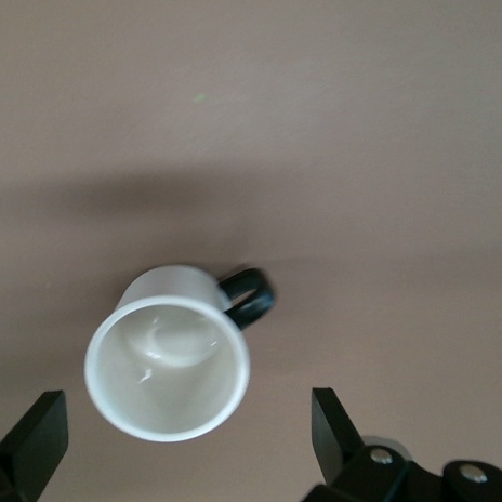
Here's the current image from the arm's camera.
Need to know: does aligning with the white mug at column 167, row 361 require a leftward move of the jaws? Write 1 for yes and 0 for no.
1
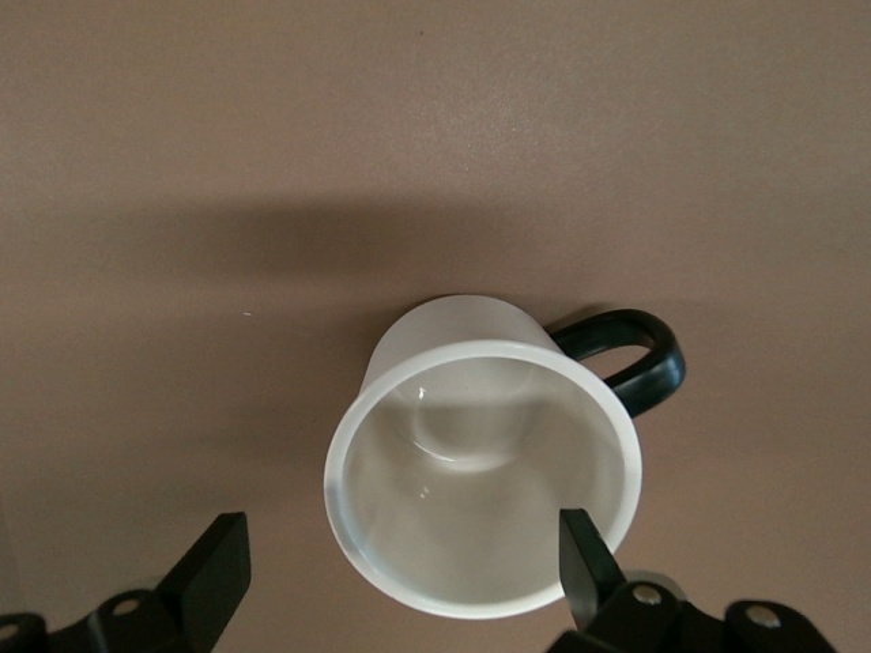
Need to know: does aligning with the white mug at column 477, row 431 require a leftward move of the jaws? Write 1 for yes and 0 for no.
0
